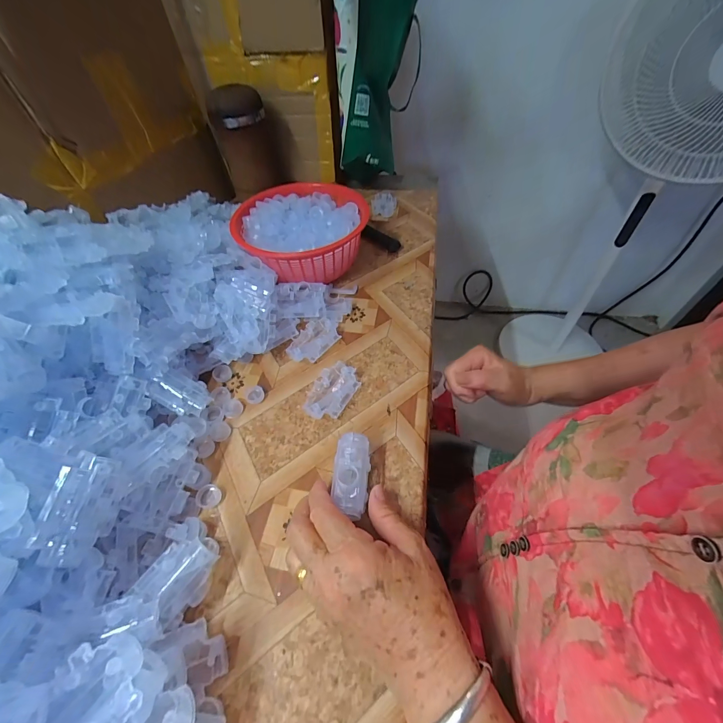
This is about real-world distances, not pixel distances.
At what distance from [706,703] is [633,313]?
1588 millimetres

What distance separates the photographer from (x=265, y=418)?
1.188 feet

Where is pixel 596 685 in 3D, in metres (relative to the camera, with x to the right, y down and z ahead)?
(0.120, 0.166, 0.173)

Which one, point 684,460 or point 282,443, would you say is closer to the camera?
point 684,460

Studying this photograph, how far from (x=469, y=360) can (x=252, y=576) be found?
0.303 metres

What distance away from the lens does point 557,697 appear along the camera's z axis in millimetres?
186

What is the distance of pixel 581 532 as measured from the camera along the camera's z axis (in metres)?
0.220

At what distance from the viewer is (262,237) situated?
1.542 ft

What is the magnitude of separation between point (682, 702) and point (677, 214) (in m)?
1.234

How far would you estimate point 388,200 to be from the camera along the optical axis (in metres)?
0.640

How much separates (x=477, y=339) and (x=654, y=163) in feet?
2.660

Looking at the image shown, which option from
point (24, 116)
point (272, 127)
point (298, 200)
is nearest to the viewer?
point (24, 116)

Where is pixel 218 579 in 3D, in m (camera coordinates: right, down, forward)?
(-0.114, 0.175, 0.271)

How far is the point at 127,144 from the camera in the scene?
484 mm

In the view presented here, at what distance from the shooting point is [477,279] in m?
1.420

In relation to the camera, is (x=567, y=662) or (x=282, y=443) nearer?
(x=567, y=662)

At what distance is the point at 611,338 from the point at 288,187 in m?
1.470

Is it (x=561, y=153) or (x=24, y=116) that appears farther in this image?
(x=561, y=153)

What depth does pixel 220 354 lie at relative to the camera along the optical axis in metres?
0.383

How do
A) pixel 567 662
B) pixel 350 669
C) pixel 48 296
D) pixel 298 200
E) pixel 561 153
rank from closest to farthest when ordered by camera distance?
pixel 567 662, pixel 350 669, pixel 48 296, pixel 298 200, pixel 561 153

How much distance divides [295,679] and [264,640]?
33 millimetres

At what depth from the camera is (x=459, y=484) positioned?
1.501ft

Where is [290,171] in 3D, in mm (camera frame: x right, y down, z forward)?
(-139, -373, 665)
